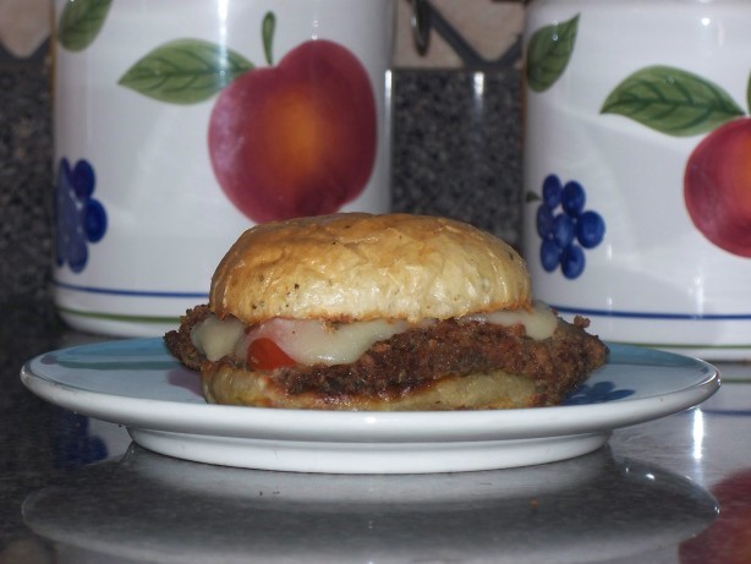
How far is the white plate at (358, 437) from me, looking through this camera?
0.645 m
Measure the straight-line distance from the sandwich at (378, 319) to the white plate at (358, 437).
0.073 m
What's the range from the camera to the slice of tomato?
0.702 m
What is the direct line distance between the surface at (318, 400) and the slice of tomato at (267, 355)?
0.027 m
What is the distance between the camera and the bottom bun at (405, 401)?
0.694 m
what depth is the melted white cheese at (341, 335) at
0.704 m
